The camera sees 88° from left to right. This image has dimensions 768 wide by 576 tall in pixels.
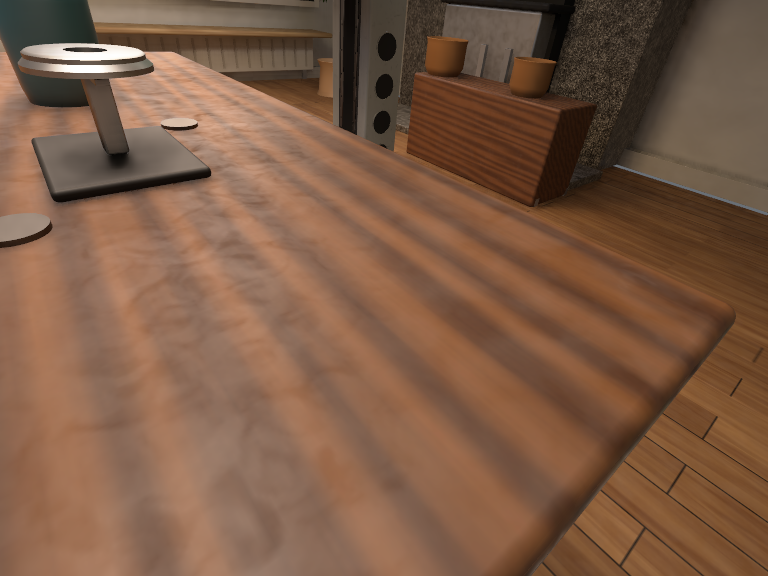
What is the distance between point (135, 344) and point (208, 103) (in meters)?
0.601

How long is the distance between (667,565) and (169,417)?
1.128m

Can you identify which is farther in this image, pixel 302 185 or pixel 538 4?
pixel 538 4

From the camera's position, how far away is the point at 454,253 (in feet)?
1.118

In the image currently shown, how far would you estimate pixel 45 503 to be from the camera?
0.519 feet

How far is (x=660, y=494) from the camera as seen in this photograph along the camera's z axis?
1003mm

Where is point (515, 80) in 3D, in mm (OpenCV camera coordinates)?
(738, -1165, 2254)

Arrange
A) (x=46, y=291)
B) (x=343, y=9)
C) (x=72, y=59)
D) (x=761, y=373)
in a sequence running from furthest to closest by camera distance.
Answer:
(x=761, y=373), (x=343, y=9), (x=72, y=59), (x=46, y=291)

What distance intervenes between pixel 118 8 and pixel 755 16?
516.9 cm

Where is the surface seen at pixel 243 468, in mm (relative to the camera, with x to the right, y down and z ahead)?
(-62, 79, 176)

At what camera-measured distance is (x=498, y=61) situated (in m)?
3.042

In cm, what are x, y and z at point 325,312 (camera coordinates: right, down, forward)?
(-3.9, 1.6, 26.5)

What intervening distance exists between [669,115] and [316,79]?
13.434ft

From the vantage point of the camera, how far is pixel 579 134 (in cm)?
232.0

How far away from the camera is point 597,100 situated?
9.429 ft

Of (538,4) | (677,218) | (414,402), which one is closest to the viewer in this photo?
(414,402)

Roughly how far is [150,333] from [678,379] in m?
0.320

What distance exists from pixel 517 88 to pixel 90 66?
2349 millimetres

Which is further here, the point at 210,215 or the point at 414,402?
the point at 210,215

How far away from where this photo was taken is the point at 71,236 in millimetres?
317

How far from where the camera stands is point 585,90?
2914 millimetres

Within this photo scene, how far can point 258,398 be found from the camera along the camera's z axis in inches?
8.12
